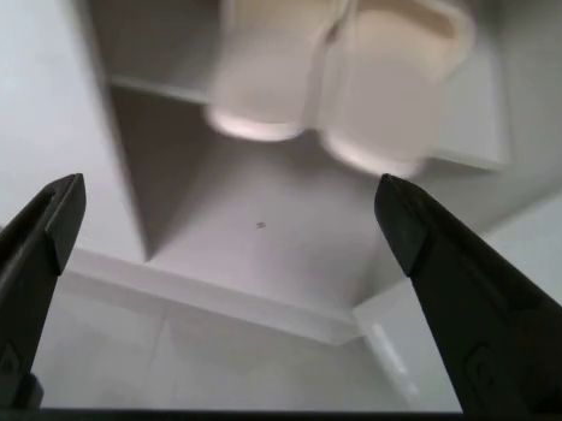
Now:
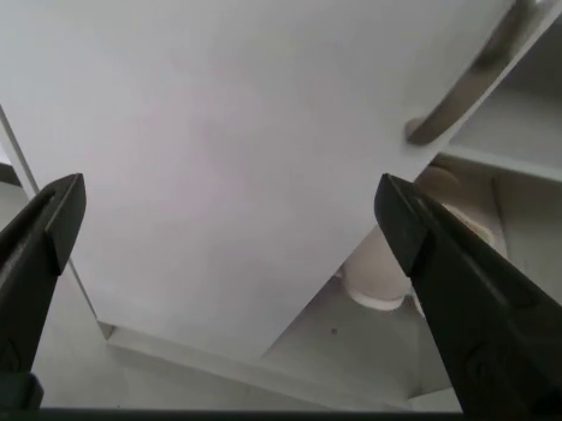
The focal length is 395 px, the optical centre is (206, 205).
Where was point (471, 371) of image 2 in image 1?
on the gripper
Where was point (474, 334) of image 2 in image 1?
on the gripper
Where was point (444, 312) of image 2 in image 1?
on the gripper
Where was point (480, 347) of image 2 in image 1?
on the gripper
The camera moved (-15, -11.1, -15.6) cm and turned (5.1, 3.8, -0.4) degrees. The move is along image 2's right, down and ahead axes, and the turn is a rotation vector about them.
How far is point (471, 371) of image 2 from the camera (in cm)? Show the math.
Match in image 1: it moves with the camera, so can't triangulate
Depth by eye: about 8.2 cm
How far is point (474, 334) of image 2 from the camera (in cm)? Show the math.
Match in image 1: it moves with the camera, so can't triangulate
Depth by eye: about 8.2 cm
